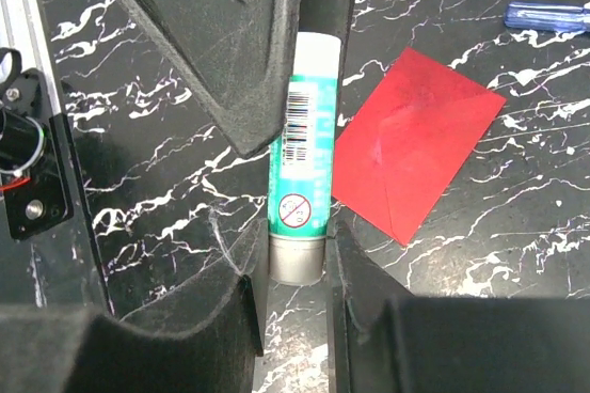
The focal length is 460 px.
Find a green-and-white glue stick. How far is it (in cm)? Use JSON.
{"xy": [304, 145], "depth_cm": 13.3}
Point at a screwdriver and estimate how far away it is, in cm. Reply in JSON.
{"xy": [527, 15], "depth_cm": 43.0}
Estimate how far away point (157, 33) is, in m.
0.108
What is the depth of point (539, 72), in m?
0.427
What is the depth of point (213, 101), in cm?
11.1
